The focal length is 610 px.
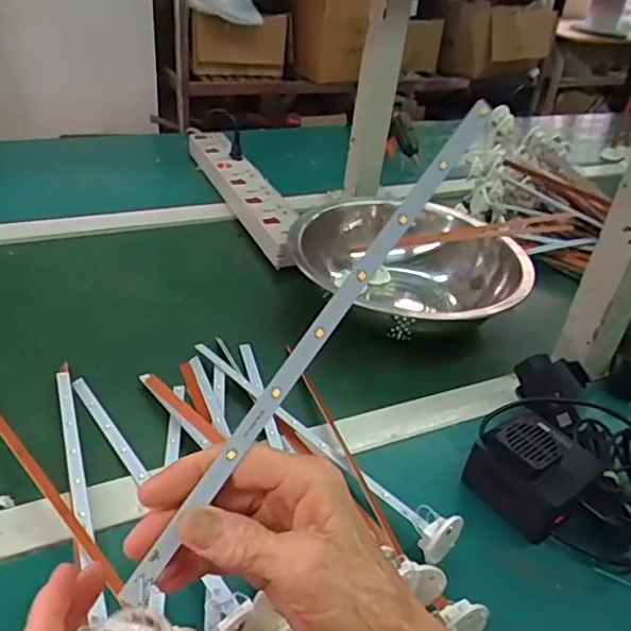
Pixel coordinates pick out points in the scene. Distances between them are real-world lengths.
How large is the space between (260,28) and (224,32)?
122 millimetres

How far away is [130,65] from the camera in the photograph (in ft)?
6.699

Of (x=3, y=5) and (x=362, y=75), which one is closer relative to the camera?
(x=362, y=75)

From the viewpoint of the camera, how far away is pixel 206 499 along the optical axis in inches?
10.40

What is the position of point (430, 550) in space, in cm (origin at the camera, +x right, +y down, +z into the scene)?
(7.8, 16.0, 41.5)

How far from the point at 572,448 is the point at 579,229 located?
491 mm

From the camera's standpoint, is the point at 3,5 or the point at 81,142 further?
the point at 3,5

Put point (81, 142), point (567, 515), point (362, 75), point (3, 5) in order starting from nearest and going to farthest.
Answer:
1. point (567, 515)
2. point (362, 75)
3. point (81, 142)
4. point (3, 5)

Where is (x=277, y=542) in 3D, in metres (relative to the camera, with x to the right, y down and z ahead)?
(-0.016, 0.094, 0.252)

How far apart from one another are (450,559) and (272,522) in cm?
21.2

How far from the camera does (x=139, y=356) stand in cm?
58.8

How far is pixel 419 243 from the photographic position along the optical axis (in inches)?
29.18

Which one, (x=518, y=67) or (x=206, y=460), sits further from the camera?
(x=518, y=67)

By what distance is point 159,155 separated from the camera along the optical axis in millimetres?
1024

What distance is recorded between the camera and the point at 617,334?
59.7 cm

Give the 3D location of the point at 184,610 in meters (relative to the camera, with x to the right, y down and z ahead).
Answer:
(-0.079, 0.178, 0.369)

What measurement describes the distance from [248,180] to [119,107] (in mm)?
1452

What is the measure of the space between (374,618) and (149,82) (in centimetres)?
213.2

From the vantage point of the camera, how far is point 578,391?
0.575 m

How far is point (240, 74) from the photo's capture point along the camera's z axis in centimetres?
212.5

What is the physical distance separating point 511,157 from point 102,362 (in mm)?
680

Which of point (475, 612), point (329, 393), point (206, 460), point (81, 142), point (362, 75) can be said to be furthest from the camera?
point (81, 142)

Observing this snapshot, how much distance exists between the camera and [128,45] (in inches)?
79.28
